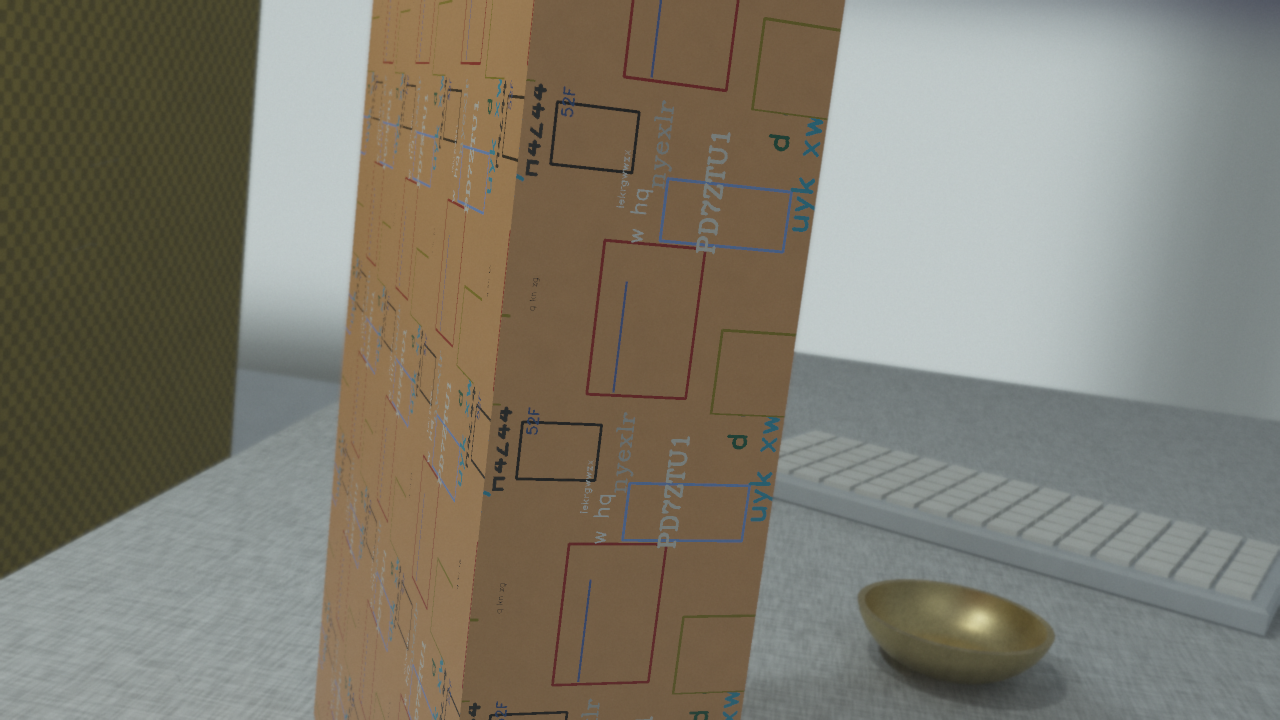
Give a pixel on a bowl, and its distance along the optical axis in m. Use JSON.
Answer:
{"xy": [954, 627], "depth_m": 0.560}

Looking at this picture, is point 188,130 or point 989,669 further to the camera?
point 188,130

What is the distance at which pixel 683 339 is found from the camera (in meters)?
0.230

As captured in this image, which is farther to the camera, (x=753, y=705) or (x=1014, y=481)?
(x=1014, y=481)

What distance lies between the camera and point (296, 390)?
4808 mm

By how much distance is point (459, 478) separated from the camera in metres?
0.241

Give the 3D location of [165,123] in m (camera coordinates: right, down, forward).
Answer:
(-0.417, -0.208, 1.149)

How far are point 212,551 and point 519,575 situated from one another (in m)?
0.372

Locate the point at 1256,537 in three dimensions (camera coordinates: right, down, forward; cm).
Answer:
(37.6, 10.8, 79.7)

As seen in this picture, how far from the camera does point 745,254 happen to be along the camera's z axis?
0.230m

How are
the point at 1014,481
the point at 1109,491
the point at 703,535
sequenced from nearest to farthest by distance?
the point at 703,535 < the point at 1014,481 < the point at 1109,491

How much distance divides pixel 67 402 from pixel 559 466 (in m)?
0.944

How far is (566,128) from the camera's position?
0.705 ft

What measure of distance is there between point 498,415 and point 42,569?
0.374 meters

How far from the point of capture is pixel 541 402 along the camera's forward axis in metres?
0.223

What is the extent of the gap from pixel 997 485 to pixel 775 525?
16.1cm

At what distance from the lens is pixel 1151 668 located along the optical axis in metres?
0.561

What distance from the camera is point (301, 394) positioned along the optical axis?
4.757 metres
